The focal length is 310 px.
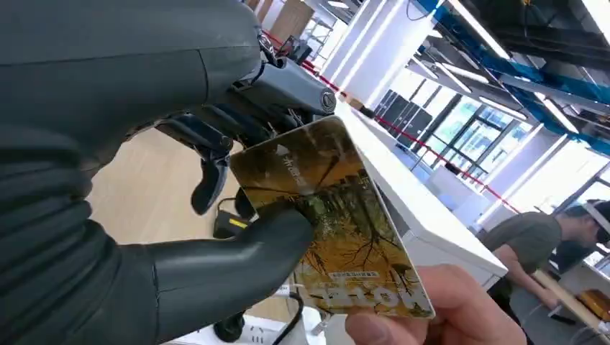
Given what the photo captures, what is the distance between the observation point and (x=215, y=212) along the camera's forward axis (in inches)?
24.06

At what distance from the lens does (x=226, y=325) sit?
35.9 cm

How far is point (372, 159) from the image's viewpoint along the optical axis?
1.949ft

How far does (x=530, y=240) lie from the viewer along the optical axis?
5.529 ft

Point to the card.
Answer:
(331, 215)

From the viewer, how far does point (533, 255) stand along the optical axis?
5.516 feet
